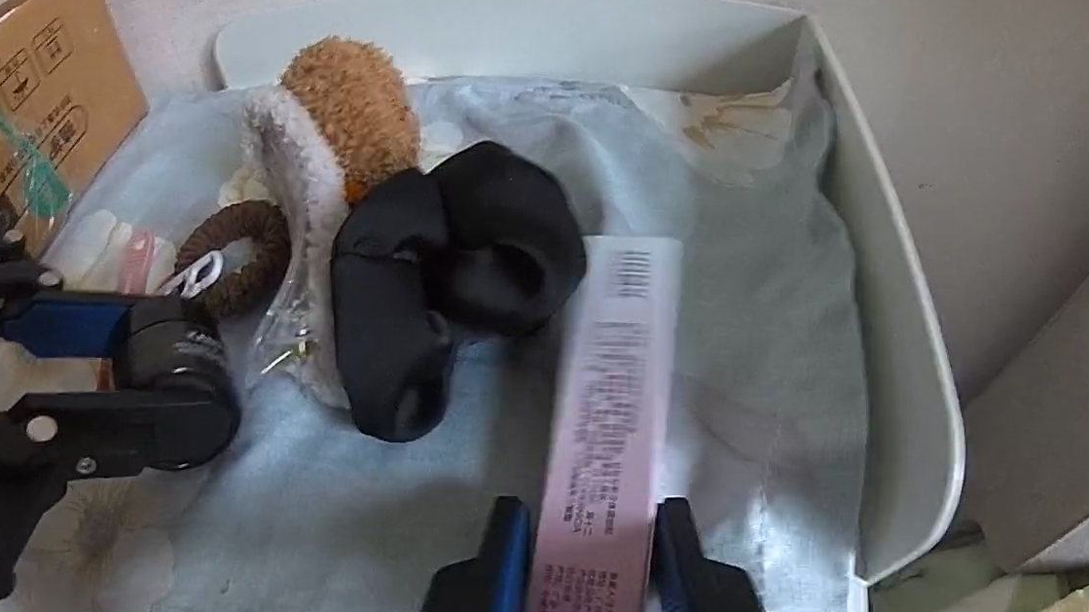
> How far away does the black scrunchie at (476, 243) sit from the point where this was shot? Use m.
0.131 meters or so.
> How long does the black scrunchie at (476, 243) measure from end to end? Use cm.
I'd guess 6.5 centimeters.
